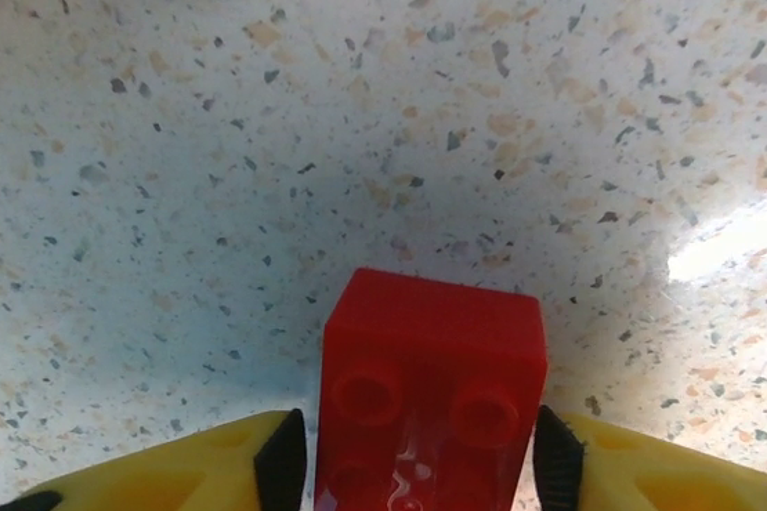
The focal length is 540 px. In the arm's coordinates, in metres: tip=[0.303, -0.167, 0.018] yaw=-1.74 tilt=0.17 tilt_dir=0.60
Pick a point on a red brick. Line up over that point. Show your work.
Red brick: pixel (429, 388)
Spot straight below the gripper: (420, 439)
Offset right in the picture ~ 0.003 m
Offset up in the picture ~ 0.019 m
Picture right, in the arm's axes = (cos(yaw), sin(yaw)) = (cos(-1.74), sin(-1.74)) = (-0.168, -0.986)
Picture up, in the arm's axes = (-sin(yaw), cos(yaw)) = (0.986, -0.168)
Move = offset right * picture right + offset up * picture up = 0.003 * (-0.168, -0.986) + 0.019 * (0.986, -0.168) = (0.018, -0.006) m
New position = tip + move = (0.303, -0.167) + (0.018, -0.006) = (0.321, -0.173) m
Distance to move = sqrt(0.018**2 + (-0.006)**2) = 0.019 m
Lined up to begin with (within 0.02 m)? 0.019 < 0.02, so yes
